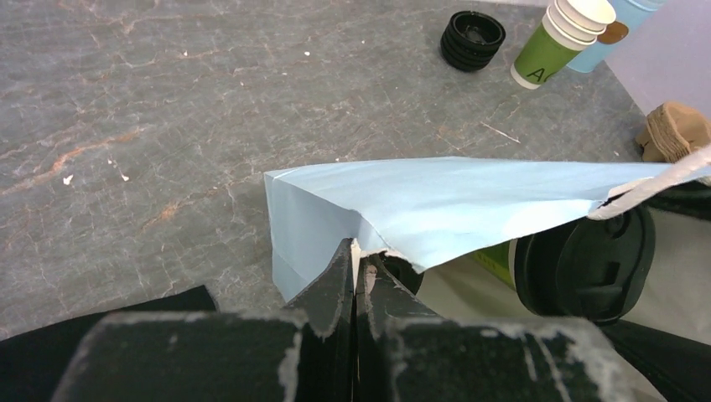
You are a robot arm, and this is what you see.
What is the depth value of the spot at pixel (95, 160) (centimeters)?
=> The spot at pixel (95, 160) lies at roughly 36.0 cm from the camera.
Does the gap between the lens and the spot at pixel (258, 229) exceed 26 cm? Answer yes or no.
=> Yes
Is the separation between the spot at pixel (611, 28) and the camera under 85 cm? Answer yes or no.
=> Yes
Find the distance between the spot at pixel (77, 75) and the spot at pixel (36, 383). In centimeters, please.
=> The Euclidean distance from the spot at pixel (77, 75) to the spot at pixel (36, 383) measures 32.2 cm.
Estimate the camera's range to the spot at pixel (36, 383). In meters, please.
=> The depth of the spot at pixel (36, 383) is 0.233 m.
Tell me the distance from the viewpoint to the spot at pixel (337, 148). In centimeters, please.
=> In camera coordinates, the spot at pixel (337, 148) has a depth of 45.1 cm.
